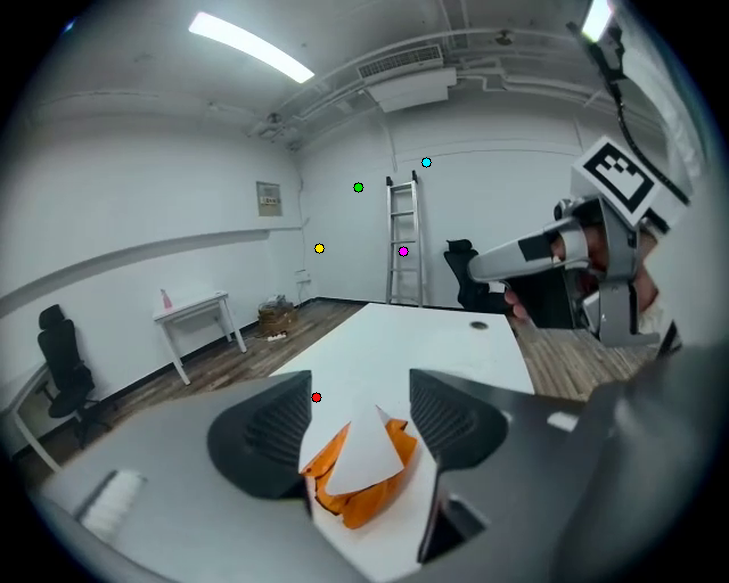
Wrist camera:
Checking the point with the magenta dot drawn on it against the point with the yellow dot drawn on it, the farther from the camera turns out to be the point with the yellow dot drawn on it.
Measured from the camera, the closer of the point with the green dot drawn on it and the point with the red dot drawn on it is the point with the red dot drawn on it.
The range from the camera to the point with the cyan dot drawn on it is 1.70m.
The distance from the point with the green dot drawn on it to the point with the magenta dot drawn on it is 1.09m.
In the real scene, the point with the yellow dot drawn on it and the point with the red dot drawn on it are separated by 2.64m, point to point.
